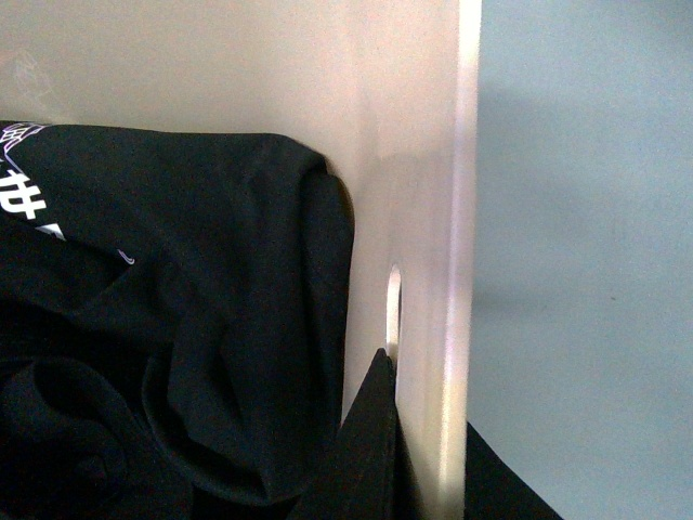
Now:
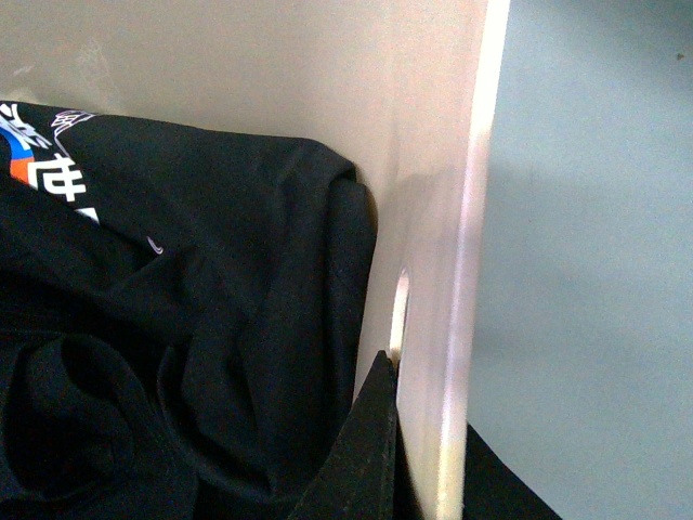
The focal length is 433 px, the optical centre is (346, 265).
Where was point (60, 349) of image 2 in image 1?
moved
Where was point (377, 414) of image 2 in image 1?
on the gripper
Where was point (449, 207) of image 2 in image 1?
moved
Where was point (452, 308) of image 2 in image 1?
moved
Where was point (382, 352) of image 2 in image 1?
on the gripper
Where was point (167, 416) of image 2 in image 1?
moved
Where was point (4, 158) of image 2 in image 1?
out of view
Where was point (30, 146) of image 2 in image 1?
out of view
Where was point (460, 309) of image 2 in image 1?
moved
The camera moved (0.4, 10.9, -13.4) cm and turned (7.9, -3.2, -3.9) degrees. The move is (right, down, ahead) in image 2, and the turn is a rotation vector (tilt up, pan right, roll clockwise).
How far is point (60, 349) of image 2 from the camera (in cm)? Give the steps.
Match in image 1: it moved, so can't triangulate
Estimated depth ≈ 20.9 cm
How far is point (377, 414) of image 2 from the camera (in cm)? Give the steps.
Match in image 1: it moves with the camera, so can't triangulate
Estimated depth ≈ 7.4 cm
